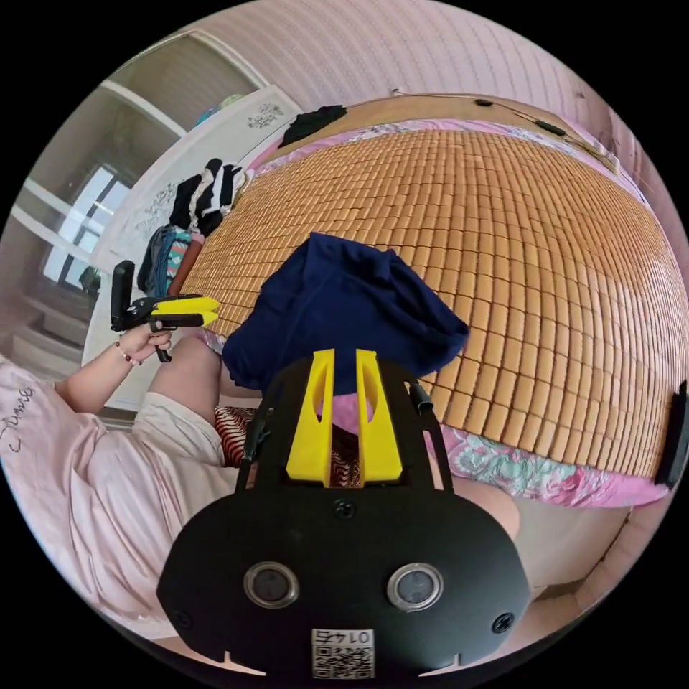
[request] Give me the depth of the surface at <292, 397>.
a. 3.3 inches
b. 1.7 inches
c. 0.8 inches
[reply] a
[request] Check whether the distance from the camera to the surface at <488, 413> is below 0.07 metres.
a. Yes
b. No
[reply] b
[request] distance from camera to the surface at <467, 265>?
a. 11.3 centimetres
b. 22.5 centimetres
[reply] b
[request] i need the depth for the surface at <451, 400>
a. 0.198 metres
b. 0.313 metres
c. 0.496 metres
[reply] a
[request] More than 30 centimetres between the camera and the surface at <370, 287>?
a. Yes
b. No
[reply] b
